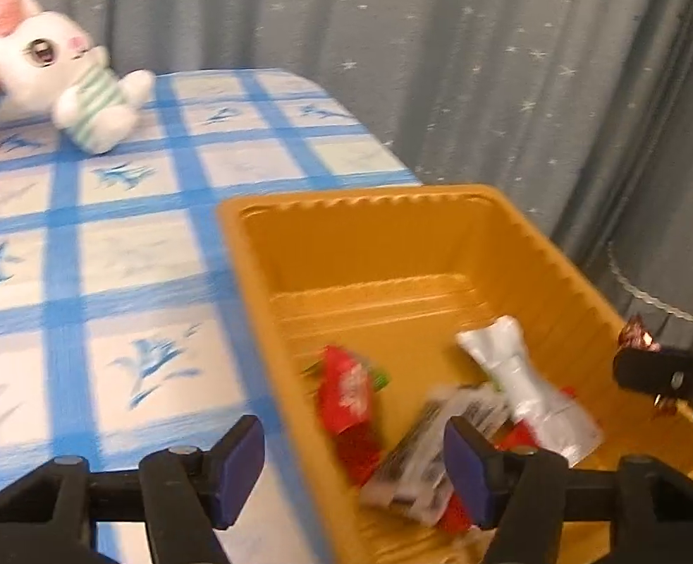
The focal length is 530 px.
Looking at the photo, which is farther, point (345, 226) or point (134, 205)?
point (134, 205)

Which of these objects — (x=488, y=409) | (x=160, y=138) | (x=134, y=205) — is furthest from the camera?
(x=160, y=138)

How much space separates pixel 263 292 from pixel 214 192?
8.15 inches

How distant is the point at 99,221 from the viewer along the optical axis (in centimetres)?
38.3

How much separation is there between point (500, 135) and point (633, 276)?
0.485 m

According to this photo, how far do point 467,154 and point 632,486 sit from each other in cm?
109.5

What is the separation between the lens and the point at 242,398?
0.289 meters

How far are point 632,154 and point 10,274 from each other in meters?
1.331

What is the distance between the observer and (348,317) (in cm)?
35.2

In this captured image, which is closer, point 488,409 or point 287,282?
point 488,409

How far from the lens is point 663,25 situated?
0.944 m

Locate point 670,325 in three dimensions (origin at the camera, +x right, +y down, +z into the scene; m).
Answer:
(0.817, 0.105, 1.147)

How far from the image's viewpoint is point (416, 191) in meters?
0.372

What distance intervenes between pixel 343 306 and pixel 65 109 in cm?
30.5

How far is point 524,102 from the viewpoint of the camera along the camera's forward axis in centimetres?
100.9

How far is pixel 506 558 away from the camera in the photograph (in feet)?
0.204

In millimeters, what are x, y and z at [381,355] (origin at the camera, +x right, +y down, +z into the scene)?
(22, 46, 331)

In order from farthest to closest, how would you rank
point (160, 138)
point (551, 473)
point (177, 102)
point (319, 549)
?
point (177, 102)
point (160, 138)
point (319, 549)
point (551, 473)

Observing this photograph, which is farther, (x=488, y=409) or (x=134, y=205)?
(x=134, y=205)

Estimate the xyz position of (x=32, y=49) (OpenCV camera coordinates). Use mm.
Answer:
(-272, -203, 365)

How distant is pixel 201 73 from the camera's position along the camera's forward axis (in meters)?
0.663

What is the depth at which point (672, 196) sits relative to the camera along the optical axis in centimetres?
101.6

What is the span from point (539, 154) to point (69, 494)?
1140 millimetres
